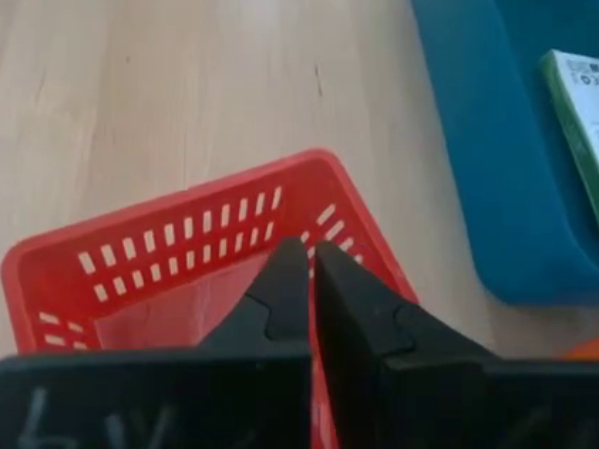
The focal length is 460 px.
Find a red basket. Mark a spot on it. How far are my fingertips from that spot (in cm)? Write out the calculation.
Where the fingertips would meet: at (323, 272), depth ≈ 10.9 cm
Red basket: at (128, 280), depth ≈ 16.7 cm
Forward = object depth - fingertip depth = 16.7 - 10.9 = 5.8 cm
Right of the fingertips ≈ -6.5 cm
Down from the fingertips ≈ 1.3 cm
Straight-line distance = sqrt(forward^2 + right^2 + down^2) = sqrt(5.8^2 + (-6.5)^2 + 1.3^2) = 8.8 cm
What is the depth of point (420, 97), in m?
0.27
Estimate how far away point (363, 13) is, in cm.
28.7
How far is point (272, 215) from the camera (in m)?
0.18
